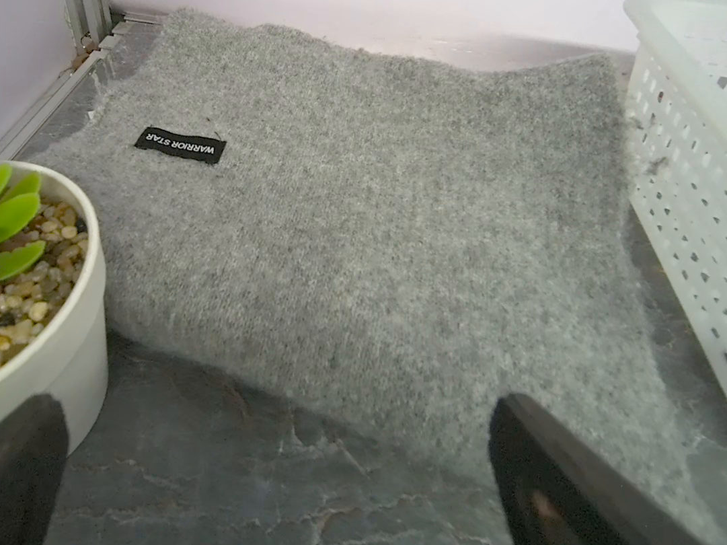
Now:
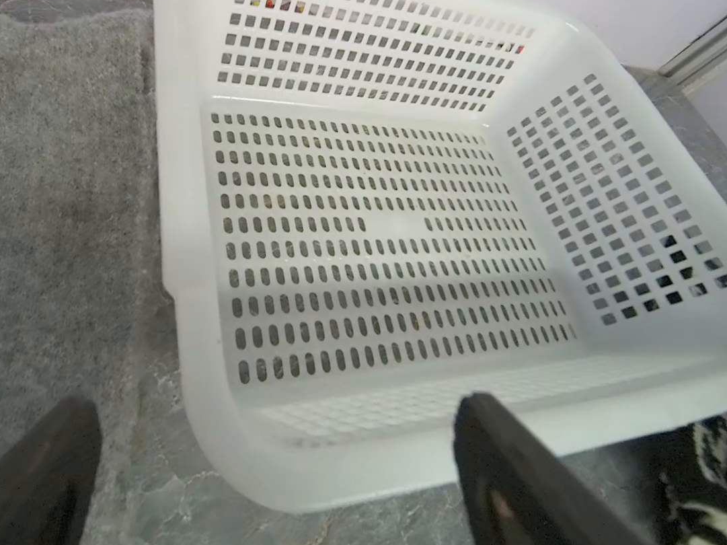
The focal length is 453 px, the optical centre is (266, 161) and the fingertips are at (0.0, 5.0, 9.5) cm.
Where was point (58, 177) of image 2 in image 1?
[539, 186]
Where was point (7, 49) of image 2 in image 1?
[484, 86]
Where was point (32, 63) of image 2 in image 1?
[507, 96]
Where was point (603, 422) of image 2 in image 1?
out of view
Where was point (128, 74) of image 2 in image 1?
[609, 100]
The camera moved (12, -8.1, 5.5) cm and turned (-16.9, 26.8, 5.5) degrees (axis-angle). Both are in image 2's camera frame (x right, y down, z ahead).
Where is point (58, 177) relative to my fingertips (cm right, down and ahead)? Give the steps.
Same point in image 1: (539, 186)
Lens distortion: small
Corrected for the turn = (539, 186) rotated by (16.9, -26.8, -5.5) degrees = (298, 40)
Disparity in x = 298 − 58 = 240 px
Pixels from centre = 298 − 266 = 32 px
Depth = (focal length × move right − pixels from centre × move ahead) / disparity = (453 × 12 − 32 × 5.5) / 240 = (5436 − 176) / 240 = 5260 / 240 = 21.9 cm
Right of the camera = (x − centre x) × depth / focal length = (58 − 266) × 21.9 / 453 = -10.1 cm
Down from the camera = (y − centre y) × depth / focal length = (177 − 161) × 21.9 / 453 = 0.8 cm
Offset = (right, down, depth) − fingertips = (-10.1, 0.8, 21.9) − (0.0, 5.0, 9.5) = (-10.1, -4.2, 12.4) cm
Between the fingers? no
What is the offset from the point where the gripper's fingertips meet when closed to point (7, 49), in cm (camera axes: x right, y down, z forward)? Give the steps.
Same point in image 1: (484, 86)
Lens distortion: small
Corrected for the turn = (484, 86) rotated by (16.9, -26.8, -5.5) degrees = (251, -60)
Disparity in x = 251 − 7 = 244 px
Pixels from centre = 251 − 266 = -15 px
Depth = (focal length × move right − pixels from centre × move ahead) / disparity = (453 × 12 − (-15) × 5.5) / 244 = (5436 − (-82.5)) / 244 = 5518.5 / 244 = 22.6 cm
Right of the camera ≈ -12.9 cm
Down from the camera ≈ -5.2 cm
Offset = (right, down, depth) − fingertips = (-12.9, -5.2, 22.6) − (0.0, 5.0, 9.5) = (-12.9, -10.2, 13.1) cm
Between the fingers? no
